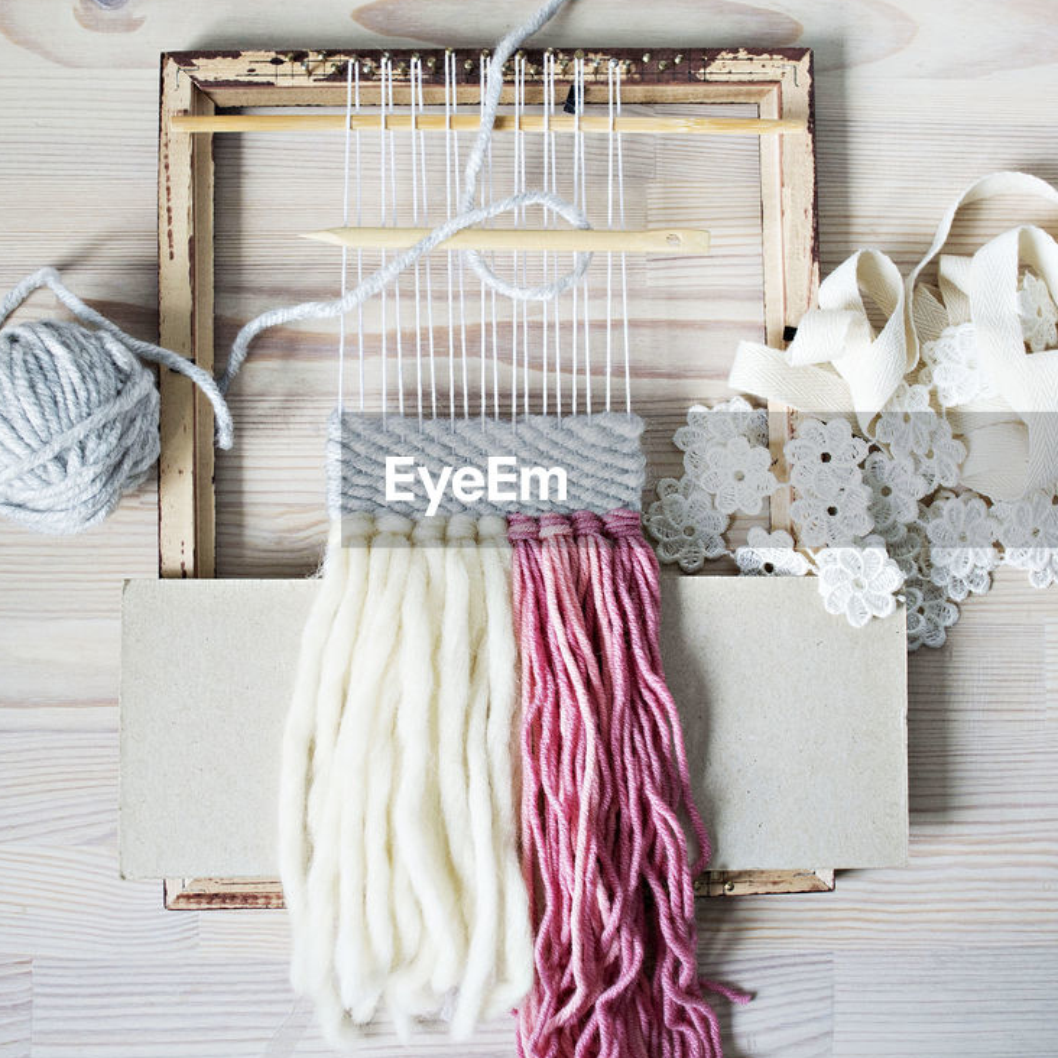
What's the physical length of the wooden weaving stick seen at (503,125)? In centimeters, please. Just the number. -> 25.2
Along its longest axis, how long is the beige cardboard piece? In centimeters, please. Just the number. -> 30.6
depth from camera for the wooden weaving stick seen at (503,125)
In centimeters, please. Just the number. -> 54.8
